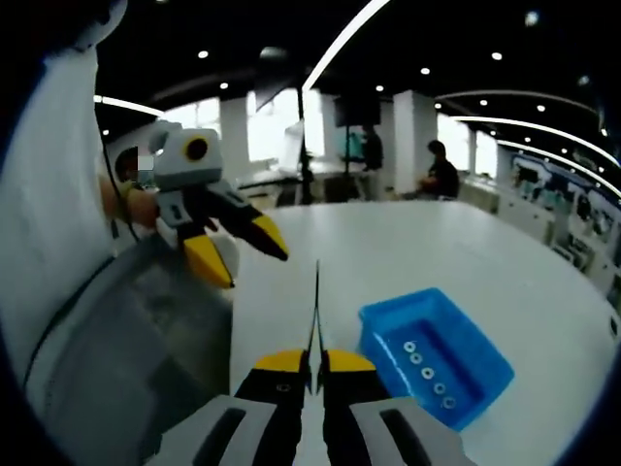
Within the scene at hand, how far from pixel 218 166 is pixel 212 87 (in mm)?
4446

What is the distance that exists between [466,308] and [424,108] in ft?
13.634

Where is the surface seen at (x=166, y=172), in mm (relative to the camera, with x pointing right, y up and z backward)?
(-140, 73, -150)

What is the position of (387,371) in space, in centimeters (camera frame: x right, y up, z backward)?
(7.3, -12.0, -16.5)

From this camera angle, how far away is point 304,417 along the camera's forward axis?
15.0 cm

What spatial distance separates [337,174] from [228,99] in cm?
307.4

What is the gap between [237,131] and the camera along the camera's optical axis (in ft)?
11.195

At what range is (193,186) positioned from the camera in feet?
0.616

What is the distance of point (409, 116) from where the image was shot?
291.7 cm

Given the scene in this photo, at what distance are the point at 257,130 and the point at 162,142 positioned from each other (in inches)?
162.73

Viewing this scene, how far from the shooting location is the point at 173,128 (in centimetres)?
14.8

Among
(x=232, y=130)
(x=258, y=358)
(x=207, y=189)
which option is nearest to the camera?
(x=207, y=189)

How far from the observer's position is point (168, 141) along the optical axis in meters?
0.139

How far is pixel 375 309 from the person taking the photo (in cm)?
22.0

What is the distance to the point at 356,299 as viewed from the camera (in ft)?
1.024

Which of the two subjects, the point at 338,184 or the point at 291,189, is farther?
the point at 338,184

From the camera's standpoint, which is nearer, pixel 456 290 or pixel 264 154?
pixel 456 290

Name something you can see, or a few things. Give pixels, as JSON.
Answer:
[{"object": "tweezers", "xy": [316, 302]}]
